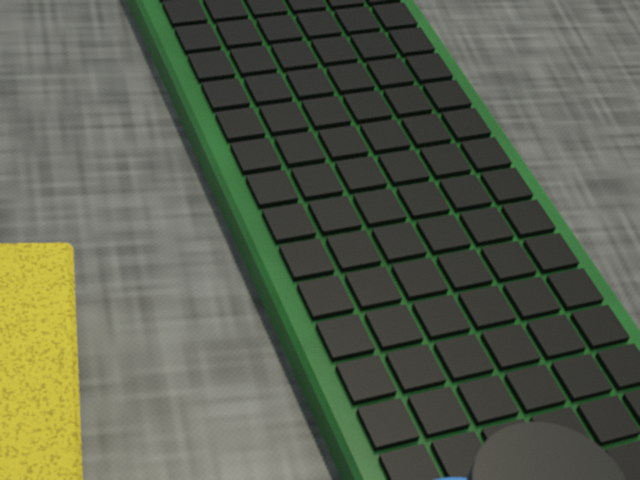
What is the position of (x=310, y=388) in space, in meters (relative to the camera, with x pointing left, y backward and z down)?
(0.003, -0.427, 0.051)

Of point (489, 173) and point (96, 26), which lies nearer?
point (489, 173)

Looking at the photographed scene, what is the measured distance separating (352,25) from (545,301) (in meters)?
0.17

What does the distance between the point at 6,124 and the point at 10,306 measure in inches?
4.79

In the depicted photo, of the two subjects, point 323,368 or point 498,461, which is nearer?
point 498,461

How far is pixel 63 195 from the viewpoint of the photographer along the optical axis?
1.592 feet

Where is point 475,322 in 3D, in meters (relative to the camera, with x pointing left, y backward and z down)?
(-0.056, -0.450, 0.030)

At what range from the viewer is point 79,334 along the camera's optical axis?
440mm

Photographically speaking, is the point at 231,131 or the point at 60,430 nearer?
the point at 60,430

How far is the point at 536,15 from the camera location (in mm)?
620

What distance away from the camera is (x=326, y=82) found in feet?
1.74

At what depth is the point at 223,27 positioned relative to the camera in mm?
547

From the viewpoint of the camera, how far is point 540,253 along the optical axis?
18.87 inches

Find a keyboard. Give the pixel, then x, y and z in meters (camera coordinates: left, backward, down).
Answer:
[394, 234], at (-0.028, -0.474, -0.002)

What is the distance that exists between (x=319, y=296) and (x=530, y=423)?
21.4cm

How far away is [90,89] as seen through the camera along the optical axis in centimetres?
53.1

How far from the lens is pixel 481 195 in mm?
497

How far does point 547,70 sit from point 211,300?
0.22 metres
